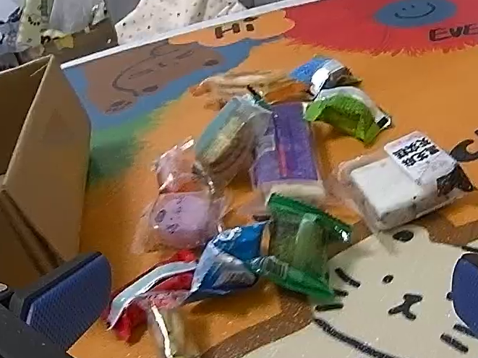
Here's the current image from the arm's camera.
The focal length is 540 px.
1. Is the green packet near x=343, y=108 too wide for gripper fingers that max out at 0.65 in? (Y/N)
Y.
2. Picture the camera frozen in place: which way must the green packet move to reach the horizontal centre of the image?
Left.
